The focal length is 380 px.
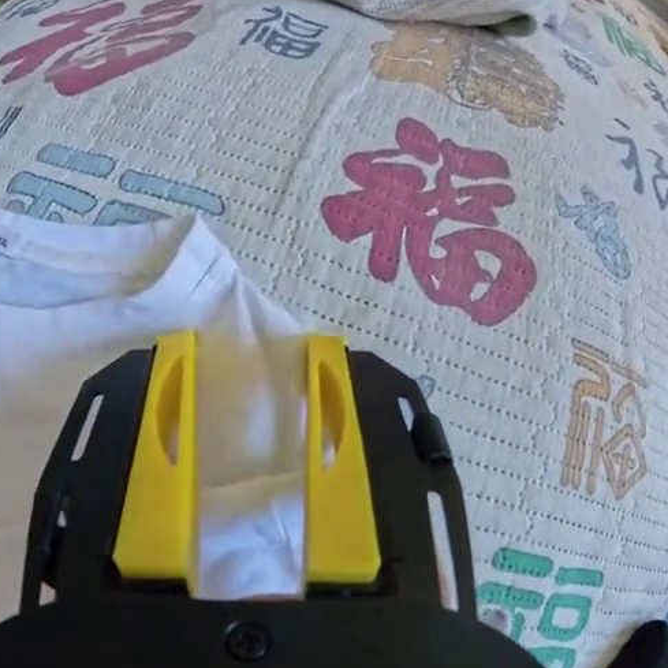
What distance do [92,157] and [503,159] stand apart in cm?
29.0

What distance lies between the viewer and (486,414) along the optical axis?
0.646 ft

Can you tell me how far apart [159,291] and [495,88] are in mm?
334

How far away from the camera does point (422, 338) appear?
205 millimetres

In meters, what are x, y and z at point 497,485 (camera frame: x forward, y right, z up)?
(0.185, 0.088, -0.076)

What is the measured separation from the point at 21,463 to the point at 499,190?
1.096 feet

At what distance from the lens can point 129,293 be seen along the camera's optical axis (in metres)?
0.180

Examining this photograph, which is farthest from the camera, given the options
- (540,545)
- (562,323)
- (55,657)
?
(562,323)

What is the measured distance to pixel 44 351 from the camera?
0.526ft

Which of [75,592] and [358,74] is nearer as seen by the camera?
[75,592]

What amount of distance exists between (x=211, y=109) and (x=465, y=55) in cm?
25.7

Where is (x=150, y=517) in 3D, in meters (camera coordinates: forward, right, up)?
(0.060, -0.032, -0.034)

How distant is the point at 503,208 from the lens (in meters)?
0.247

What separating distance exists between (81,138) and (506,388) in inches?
12.13

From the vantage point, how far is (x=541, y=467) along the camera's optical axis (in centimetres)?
19.1

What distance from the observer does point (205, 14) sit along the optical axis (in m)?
0.273

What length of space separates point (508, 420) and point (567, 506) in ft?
0.208

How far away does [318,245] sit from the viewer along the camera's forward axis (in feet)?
0.691

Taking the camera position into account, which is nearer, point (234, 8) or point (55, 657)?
point (55, 657)

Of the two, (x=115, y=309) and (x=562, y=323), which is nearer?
(x=115, y=309)

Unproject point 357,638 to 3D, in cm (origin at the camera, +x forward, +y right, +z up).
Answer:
(4.5, 0.5, -4.3)

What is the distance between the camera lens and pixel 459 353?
20.6cm

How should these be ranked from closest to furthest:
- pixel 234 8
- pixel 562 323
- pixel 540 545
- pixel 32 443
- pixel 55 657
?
pixel 55 657 → pixel 32 443 → pixel 540 545 → pixel 562 323 → pixel 234 8
